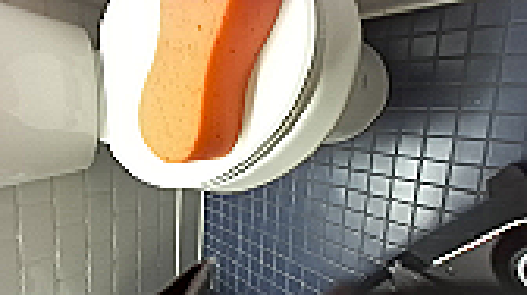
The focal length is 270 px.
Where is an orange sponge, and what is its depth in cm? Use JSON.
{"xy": [214, 29], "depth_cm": 24.3}
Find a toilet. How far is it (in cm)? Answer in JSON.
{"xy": [73, 86], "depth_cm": 59.3}
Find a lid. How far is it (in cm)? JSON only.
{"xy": [130, 20], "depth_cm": 46.9}
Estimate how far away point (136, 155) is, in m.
0.486
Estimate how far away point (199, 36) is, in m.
0.257
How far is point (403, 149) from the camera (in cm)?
60.2
